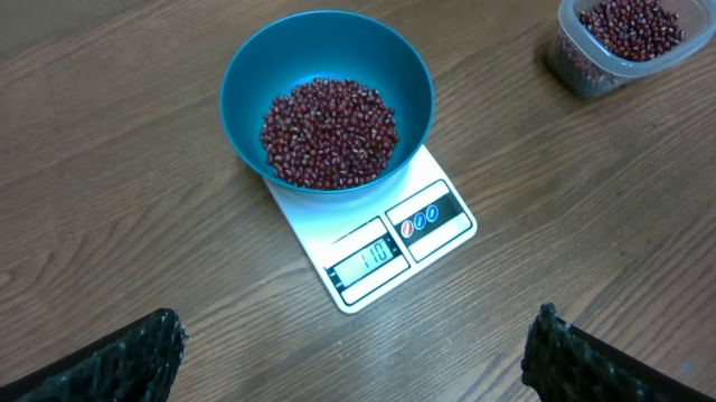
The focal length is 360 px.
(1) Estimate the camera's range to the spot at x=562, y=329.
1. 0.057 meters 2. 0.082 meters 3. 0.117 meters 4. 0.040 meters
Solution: 2.
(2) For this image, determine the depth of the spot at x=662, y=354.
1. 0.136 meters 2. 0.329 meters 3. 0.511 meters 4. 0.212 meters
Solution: 2.
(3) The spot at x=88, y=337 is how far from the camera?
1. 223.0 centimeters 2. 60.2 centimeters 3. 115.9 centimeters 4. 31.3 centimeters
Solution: 4.
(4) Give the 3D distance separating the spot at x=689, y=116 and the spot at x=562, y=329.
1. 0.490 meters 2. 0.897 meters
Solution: 1.
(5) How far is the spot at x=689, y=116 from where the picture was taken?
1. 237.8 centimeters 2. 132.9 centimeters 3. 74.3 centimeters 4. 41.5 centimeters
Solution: 4.
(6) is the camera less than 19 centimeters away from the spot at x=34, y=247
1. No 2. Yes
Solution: 1.
